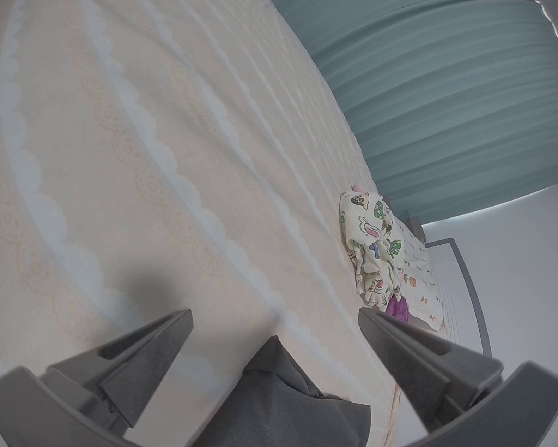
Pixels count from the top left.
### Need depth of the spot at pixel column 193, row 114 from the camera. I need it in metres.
0.127 m

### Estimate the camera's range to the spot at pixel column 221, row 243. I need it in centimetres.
12.5 cm

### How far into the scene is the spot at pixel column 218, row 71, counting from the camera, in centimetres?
16.3 cm

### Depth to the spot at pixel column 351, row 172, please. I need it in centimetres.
56.4 cm

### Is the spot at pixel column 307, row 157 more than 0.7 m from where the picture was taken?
no

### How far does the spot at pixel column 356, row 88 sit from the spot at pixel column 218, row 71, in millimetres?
1393 mm

